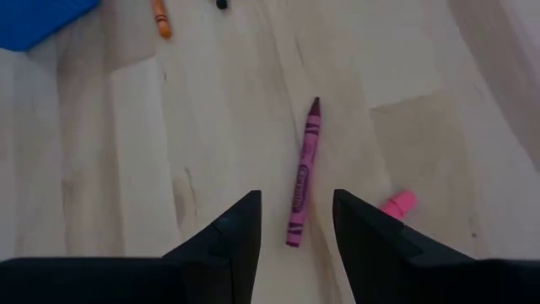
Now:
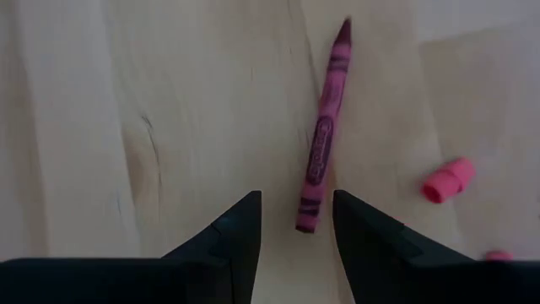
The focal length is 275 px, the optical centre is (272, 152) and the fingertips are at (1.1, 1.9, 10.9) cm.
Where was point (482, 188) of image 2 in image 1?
[423, 213]
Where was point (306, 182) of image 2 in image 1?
[291, 211]
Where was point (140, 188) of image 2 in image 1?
[183, 219]
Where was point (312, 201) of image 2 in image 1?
[297, 224]
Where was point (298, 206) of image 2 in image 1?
[287, 228]
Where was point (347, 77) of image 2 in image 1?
[318, 137]
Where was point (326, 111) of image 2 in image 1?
[303, 162]
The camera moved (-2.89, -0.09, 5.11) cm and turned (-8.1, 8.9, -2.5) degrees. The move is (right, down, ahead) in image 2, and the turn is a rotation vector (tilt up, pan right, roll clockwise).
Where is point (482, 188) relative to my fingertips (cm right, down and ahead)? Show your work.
In image 1: (423, 213)
Lens distortion: small
With the camera's turn undone = (423, 213) rotated by (8.1, -8.9, 2.5) degrees = (367, 175)
Shift in x = 367 - 482 = -115 px
Pixels from centre = 367 - 272 = 95 px
Depth = (focal length × move right - pixels from centre × move ahead) / shift = (275 × (-2.89) - 95 × 5.11) / (-115) = (-794.75 - 485.45) / (-115) = -1280.2 / (-115) = 11.1 cm
Right of the camera = (x - centre x) × depth / focal length = (482 - 272) × 11.1 / 275 = 8.5 cm
Down from the camera = (y - centre y) × depth / focal length = (188 - 152) × 11.1 / 275 = 1.5 cm
From the fingertips = (right, down, depth) - fingertips = (8.5, 1.5, 11.1) - (1.1, 1.9, 10.9) = (7.4, -0.4, 0.2) cm
Between the fingers? no
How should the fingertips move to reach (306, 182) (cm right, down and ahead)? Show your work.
In image 1: (291, 211)
Lens distortion: small
With the camera's turn undone = (291, 211) rotated by (8.1, -8.9, 2.5) degrees = (246, 171)
Shift in x = 246 - 306 = -60 px
Pixels from centre = 246 - 272 = -26 px
Depth = (focal length × move right - pixels from centre × move ahead) / shift = (275 × (-2.89) - (-26) × 5.11) / (-60) = (-794.75 - (-132.86)) / (-60) = -661.89 / (-60) = 11.0 cm
Right of the camera = (x - centre x) × depth / focal length = (306 - 272) × 11.0 / 275 = 1.4 cm
Down from the camera = (y - centre y) × depth / focal length = (182 - 152) × 11.0 / 275 = 1.2 cm
From the fingertips = (right, down, depth) - fingertips = (1.4, 1.2, 11.0) - (1.1, 1.9, 10.9) = (0.3, -0.7, 0.1) cm
Between the fingers? yes
